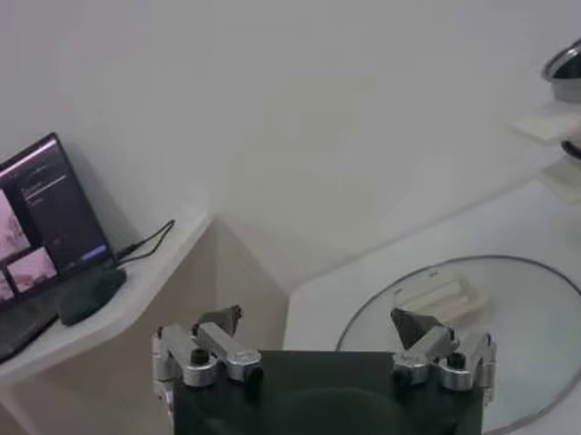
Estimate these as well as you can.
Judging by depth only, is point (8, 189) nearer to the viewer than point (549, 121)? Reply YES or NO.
NO
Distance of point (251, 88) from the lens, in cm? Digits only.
64.1
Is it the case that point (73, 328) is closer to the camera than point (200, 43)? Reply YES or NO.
YES
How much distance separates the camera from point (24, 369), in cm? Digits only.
44.2
